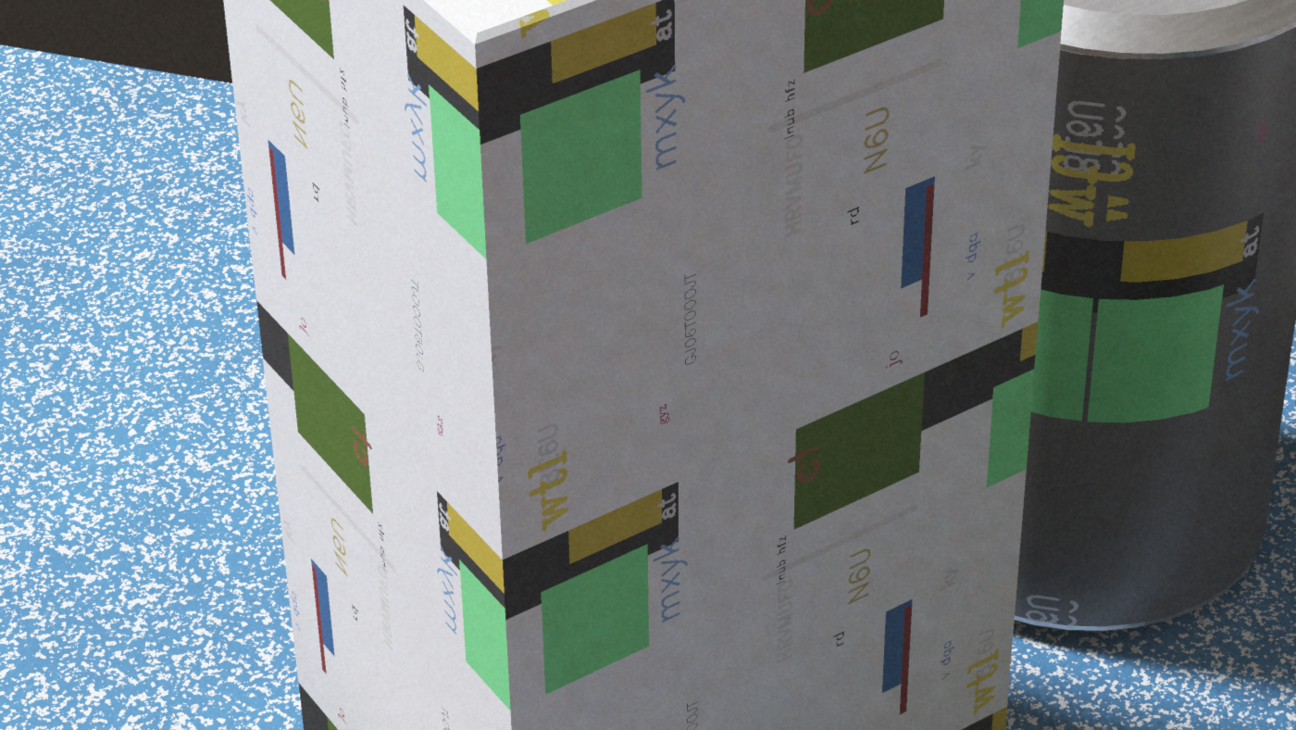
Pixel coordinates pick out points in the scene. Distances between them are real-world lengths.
| point 660,300 to point 856,448 straight line | 4.9 centimeters |
| further back: point 660,300 or point 1068,665 | Point 1068,665 |
| 3D dist point 1068,665 to point 828,26 | 18.3 centimeters |
| measured depth of point 542,567 | 40.9 centimeters |
| estimated depth of point 811,406 | 42.2 centimeters |
| far object point 1293,361 vs point 856,448 | Point 1293,361 |
| point 828,26 camera distance | 38.6 centimeters |
